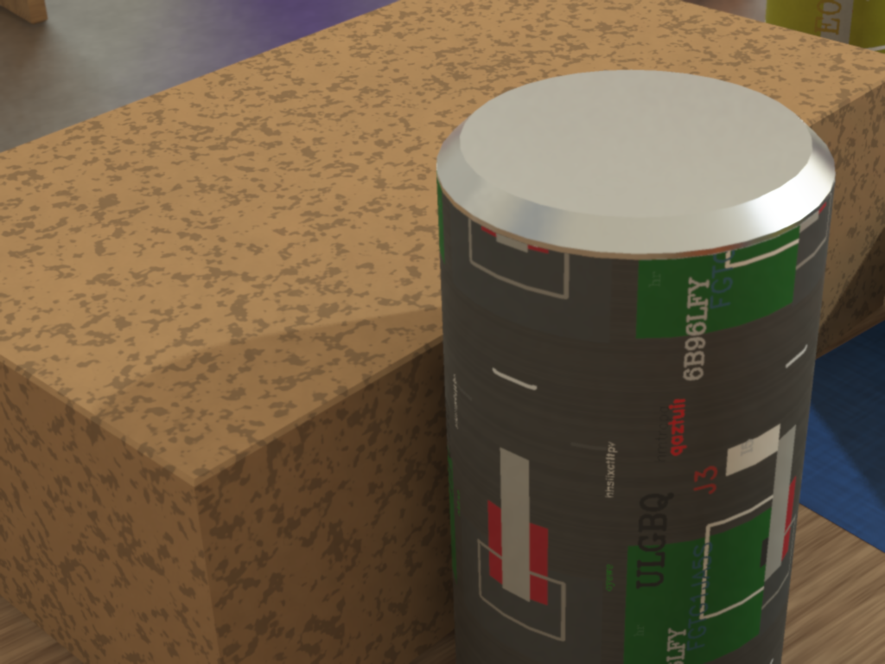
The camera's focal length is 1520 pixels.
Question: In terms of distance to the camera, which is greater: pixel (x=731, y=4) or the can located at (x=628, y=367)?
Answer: Pixel (x=731, y=4)

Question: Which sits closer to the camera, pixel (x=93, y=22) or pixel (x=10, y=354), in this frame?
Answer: Pixel (x=10, y=354)

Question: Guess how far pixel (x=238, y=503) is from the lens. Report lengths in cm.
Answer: 26.4cm

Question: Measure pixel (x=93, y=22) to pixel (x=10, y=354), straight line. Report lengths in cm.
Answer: 241.6cm

